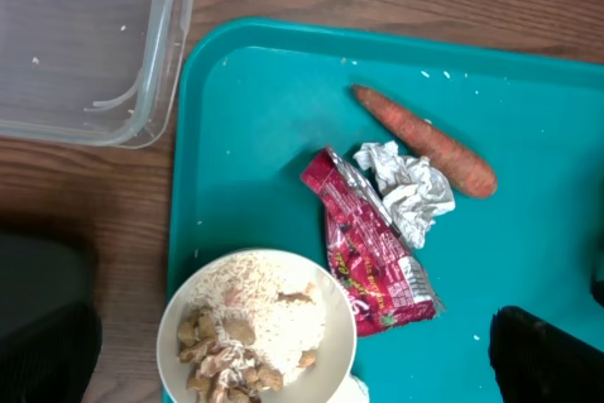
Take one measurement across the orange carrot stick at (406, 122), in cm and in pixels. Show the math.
Actual size ≈ 12.1 cm
Endpoints: (358, 84), (493, 192)
Size in pixels = √((493 - 358)² + (192 - 84)²) = 173 px
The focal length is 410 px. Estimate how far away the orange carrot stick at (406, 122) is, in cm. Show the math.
Depth = focal length · actual size / size in pixels = 410 · 12.1 / 173 = 28.7 cm
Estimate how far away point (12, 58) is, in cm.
24.8
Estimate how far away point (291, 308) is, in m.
0.27
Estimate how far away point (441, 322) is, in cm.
32.0
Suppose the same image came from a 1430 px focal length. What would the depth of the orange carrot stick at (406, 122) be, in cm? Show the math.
Depth = focal length · actual size / size in pixels = 1430 · 12.1 / 173 = 100.0 cm
